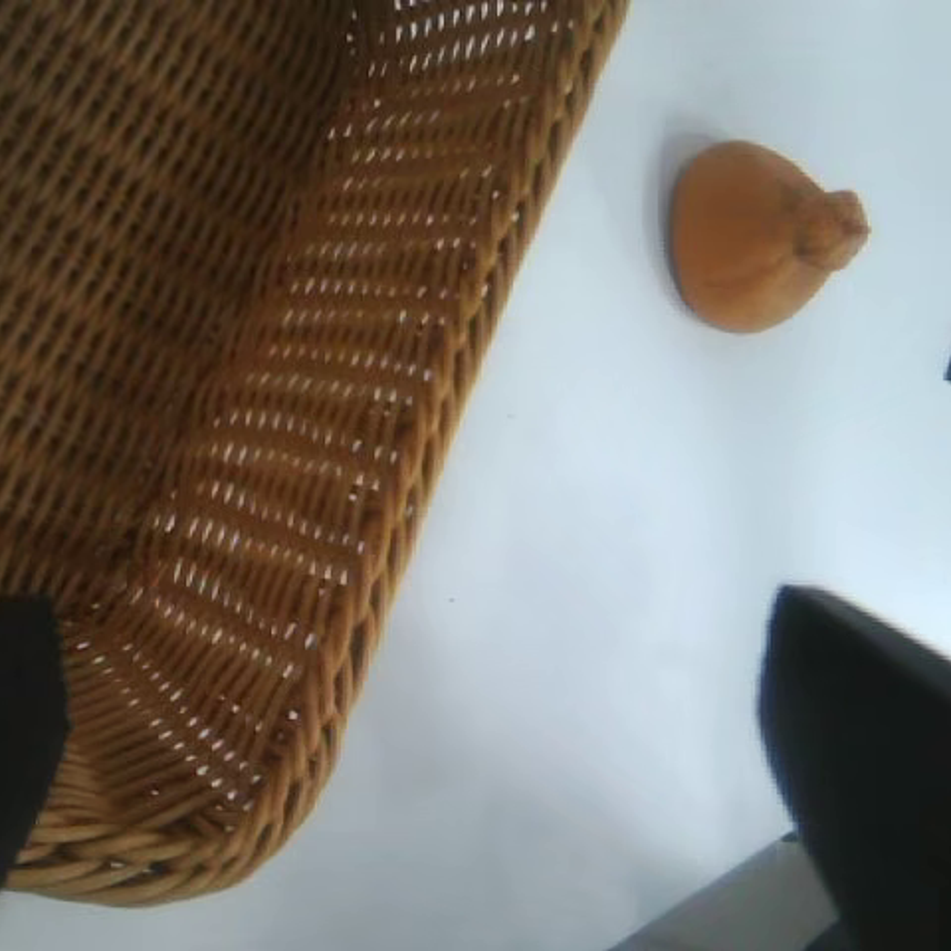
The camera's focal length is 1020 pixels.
To grasp the orange, the gripper must open about 0.075 metres.
Measured from the camera, the orange is 0.434 metres away.
